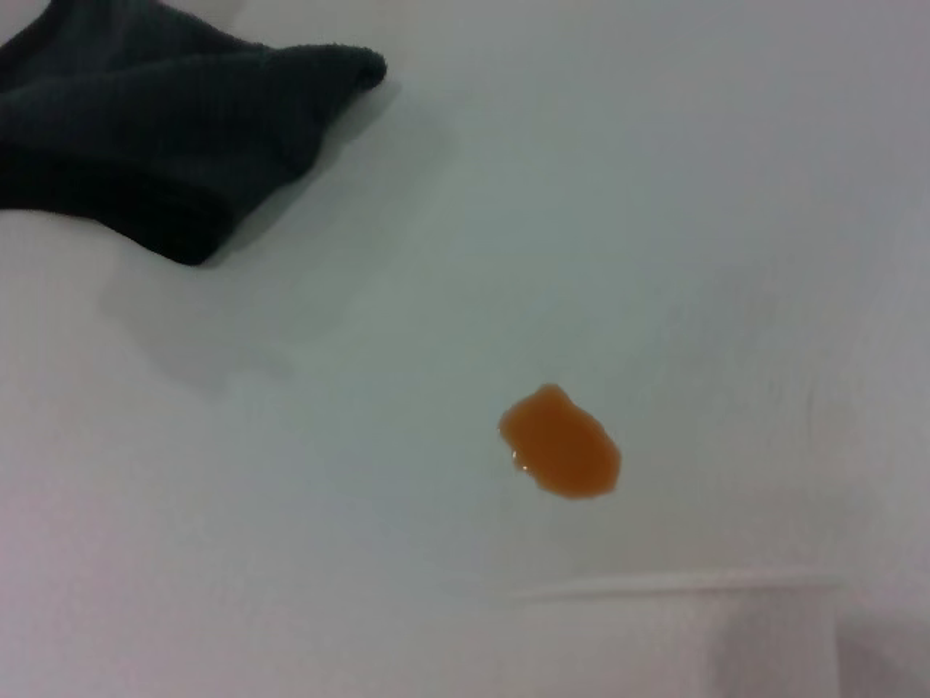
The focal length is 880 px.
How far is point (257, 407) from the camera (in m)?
0.26
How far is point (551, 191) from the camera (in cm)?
28.5
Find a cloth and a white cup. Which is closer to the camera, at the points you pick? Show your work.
Cloth: at (153, 124), depth: about 27.8 cm
White cup: at (721, 633), depth: about 22.2 cm
Depths: 22.2 < 27.8
Answer: white cup
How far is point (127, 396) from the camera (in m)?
0.26
